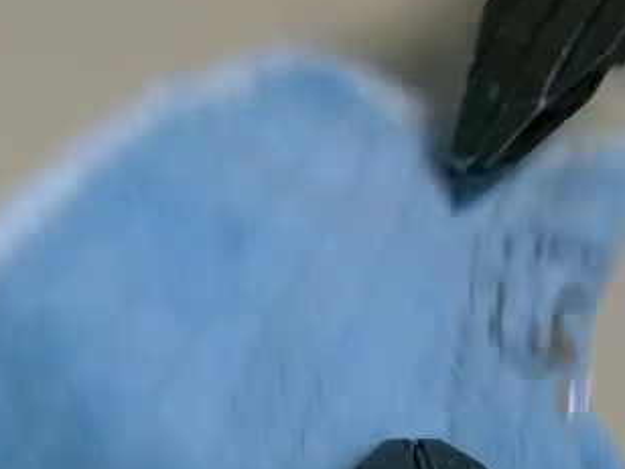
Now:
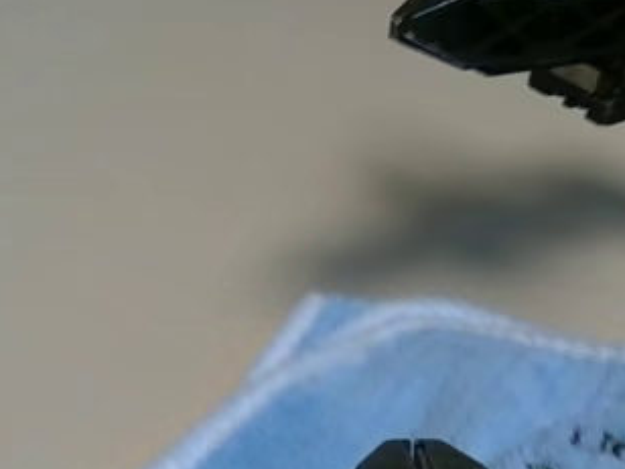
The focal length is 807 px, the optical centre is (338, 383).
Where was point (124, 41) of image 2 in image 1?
out of view
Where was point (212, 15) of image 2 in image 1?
out of view
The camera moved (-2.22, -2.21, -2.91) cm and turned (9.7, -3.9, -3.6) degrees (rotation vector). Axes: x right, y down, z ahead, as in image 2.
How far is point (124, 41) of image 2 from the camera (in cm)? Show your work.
Match in image 1: out of view, so can't triangulate
Depth ~ 44.8 cm
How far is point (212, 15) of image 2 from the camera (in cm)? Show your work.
Match in image 1: out of view, so can't triangulate
Depth ~ 49.6 cm
